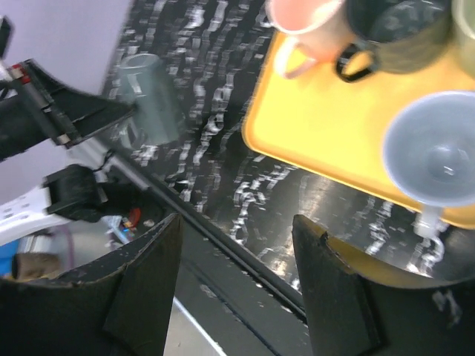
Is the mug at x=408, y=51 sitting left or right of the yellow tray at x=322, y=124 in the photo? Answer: right
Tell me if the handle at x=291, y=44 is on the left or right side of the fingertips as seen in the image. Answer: right
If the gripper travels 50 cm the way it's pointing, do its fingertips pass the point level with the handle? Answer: yes
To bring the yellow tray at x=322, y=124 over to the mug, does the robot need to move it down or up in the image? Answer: up
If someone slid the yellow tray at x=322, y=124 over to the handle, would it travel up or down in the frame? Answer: up
